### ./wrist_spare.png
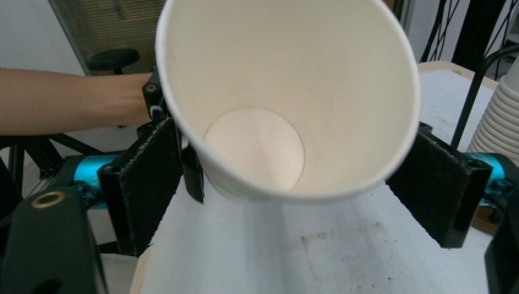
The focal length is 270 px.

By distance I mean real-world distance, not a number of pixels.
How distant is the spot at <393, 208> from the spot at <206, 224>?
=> 18.2 centimeters
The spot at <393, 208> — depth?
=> 25.3 centimeters
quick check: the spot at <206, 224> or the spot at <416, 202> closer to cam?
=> the spot at <416, 202>
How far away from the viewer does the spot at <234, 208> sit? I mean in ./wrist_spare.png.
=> 27.6 centimeters
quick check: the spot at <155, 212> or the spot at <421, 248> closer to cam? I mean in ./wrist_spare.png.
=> the spot at <155, 212>
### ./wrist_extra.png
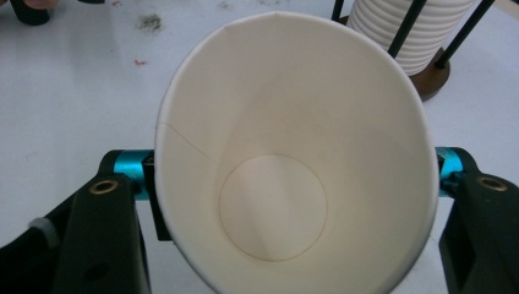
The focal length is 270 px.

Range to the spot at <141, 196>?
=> 8.2 centimeters
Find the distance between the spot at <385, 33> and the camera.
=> 17.9 centimeters
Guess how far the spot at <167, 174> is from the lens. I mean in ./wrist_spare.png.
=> 8.8 centimeters
